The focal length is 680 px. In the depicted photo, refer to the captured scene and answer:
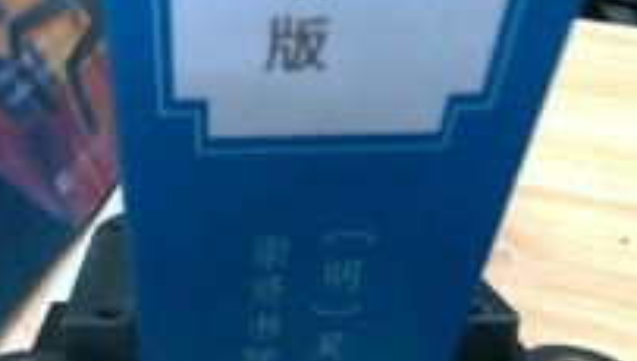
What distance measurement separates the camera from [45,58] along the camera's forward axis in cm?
19.5

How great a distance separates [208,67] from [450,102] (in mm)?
17

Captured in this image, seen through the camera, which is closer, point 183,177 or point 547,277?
point 183,177

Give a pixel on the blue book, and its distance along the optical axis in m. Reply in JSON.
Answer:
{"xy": [324, 149], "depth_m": 0.051}

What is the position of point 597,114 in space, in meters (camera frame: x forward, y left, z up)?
(0.299, -0.110, 0.026)

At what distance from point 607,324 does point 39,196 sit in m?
0.168

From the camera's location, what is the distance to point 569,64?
1.079 ft

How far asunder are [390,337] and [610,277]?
7.13 inches

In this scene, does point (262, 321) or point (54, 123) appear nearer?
point (262, 321)

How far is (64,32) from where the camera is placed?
0.671 ft

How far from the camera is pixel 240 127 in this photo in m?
0.049

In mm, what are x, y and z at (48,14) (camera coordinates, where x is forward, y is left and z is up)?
(199, 82, 51)

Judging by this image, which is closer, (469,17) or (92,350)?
(469,17)

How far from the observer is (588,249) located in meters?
0.234

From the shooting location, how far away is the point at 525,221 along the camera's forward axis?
24.1 centimetres

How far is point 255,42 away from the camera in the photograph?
4.5cm

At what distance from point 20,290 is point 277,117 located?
6.08 inches

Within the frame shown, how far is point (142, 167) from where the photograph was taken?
0.164 feet
